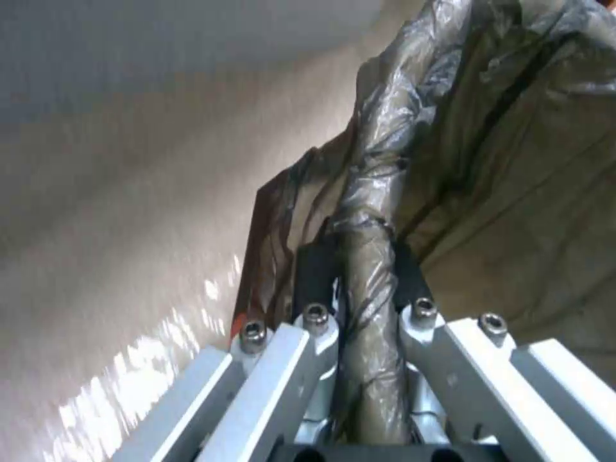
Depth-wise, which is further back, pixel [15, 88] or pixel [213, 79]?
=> pixel [213, 79]
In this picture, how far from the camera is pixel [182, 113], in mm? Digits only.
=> 353
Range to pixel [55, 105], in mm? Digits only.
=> 278
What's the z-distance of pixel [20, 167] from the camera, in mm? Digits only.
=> 259
